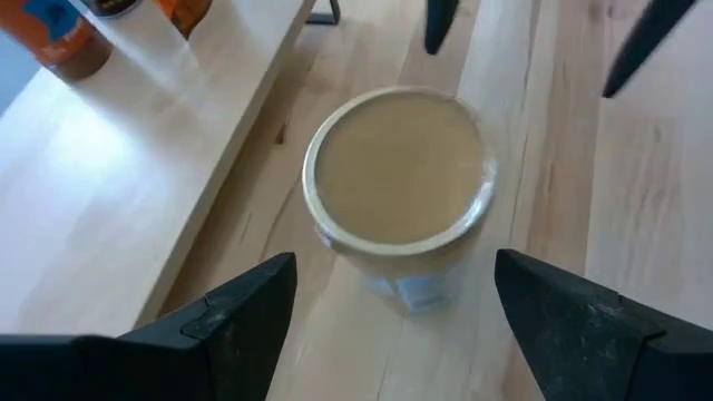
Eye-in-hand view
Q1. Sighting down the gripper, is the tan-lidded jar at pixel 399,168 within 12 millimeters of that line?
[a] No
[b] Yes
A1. a

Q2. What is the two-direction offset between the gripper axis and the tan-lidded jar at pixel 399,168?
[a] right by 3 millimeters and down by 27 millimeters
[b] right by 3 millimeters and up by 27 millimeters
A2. b

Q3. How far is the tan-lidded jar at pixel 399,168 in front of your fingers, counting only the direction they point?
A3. 15 millimeters

